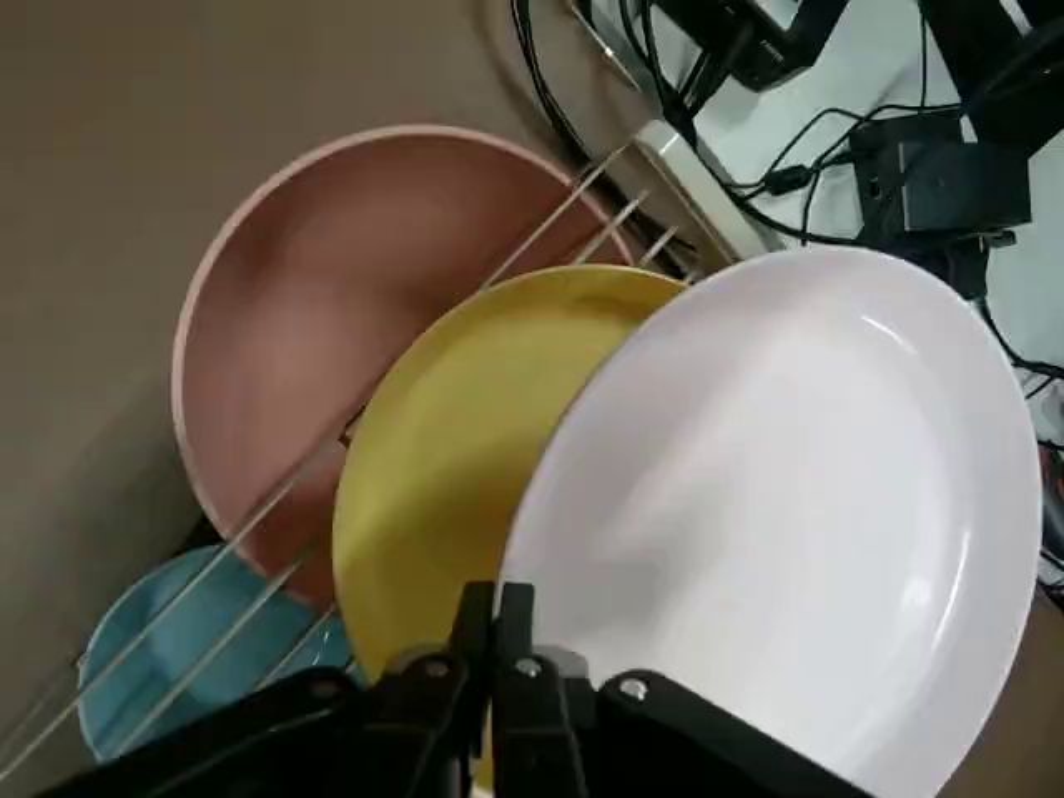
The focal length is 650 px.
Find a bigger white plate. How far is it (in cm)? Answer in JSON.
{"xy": [782, 507], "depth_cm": 19.1}
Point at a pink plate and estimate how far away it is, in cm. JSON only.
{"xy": [386, 225], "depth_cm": 29.4}
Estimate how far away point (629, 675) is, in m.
0.108
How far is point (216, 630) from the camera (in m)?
0.309
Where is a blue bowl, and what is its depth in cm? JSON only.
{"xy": [112, 710], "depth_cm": 27.6}
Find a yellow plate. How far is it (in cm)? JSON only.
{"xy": [453, 433], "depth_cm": 22.5}
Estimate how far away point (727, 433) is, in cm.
18.0
